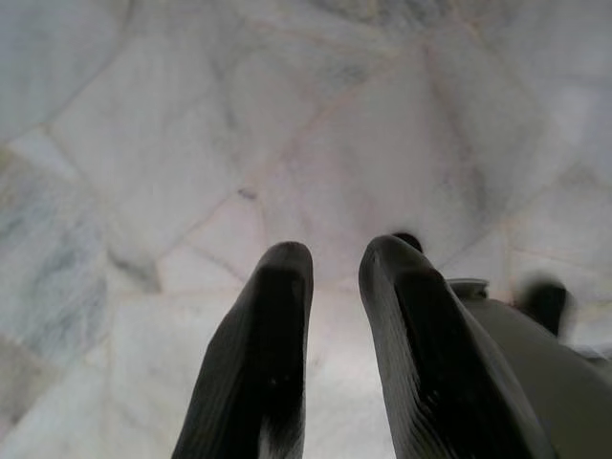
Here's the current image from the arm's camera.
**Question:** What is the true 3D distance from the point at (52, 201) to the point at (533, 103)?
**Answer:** 84.4 cm

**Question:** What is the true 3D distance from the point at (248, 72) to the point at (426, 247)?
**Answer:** 41.6 cm

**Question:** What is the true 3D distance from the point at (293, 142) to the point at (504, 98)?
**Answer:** 34.4 cm

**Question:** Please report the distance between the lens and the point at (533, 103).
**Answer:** Maybe 60.5 cm.

